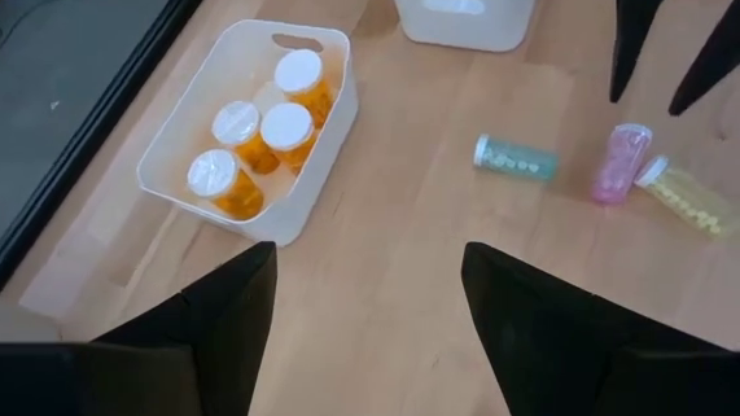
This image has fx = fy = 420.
Where's the translucent teal bottle at pixel [511, 158] relative to the claw, left or right? Reply in plain English. Answer: Hmm, right.
How far should the end effector advance along its axis to be level with the pink bottle at pixel [629, 140] (cm)? Reply in plain English. Answer: Something like 22.8 centimeters.
For alignment with the pink bottle at pixel [629, 140], what lateral step should the arm take (cm)? Reply in plain English. Answer: It's 22.7 centimeters right.
How much more must the gripper move forward for its fingers to be level with the translucent teal bottle at pixel [511, 158] (cm)? Reply in plain English. Answer: I'd say 25.2 centimeters.
